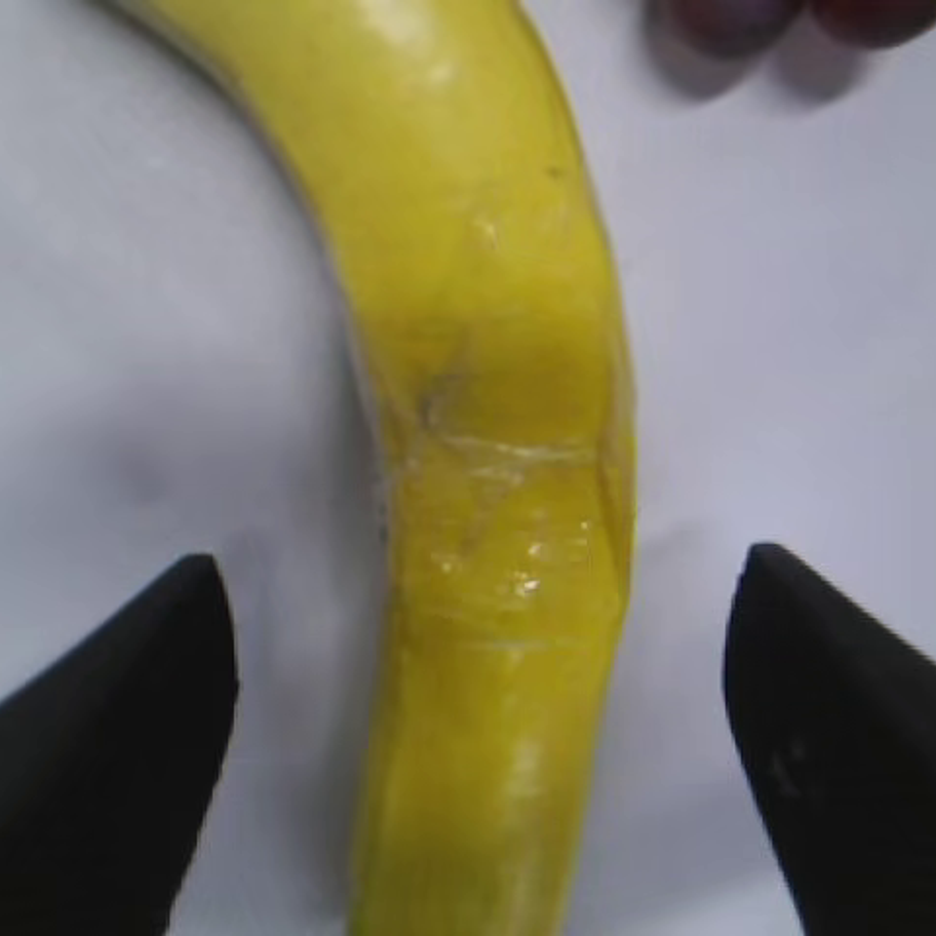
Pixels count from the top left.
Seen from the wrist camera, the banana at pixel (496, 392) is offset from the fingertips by 1 millimeter right.
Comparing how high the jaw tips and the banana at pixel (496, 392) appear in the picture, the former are lower.
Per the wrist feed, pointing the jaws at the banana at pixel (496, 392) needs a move up.
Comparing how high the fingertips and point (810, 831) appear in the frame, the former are higher.
